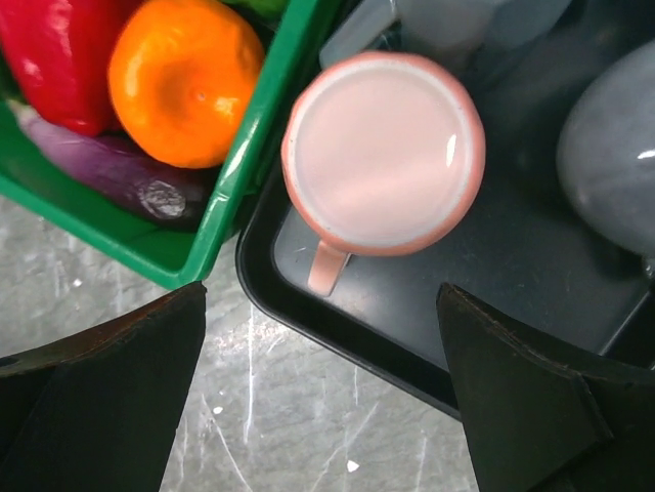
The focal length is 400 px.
Q: left or right: which way must the black tray @ (522, 251) shift to be centred horizontally in the frame?
A: left
Q: Quick one: in the image, is the black tray @ (522, 251) down or up from the red pepper?
A: down
Q: Is the black tray @ (522, 251) a place that the pink mug reaches by moving closer to the camera or farther from the camera?
A: farther
Q: Given that the black tray @ (522, 251) won't move, must the pink mug go left or right to reach it?
A: right
Q: Looking through the camera, how would the red pepper @ (57, 43) have to move, left/right, up/down and forward/back, to end up at the pink mug @ (383, 146)? Report lengths in m. Use signs: + is right and up and forward.
A: (0.154, -0.061, -0.042)
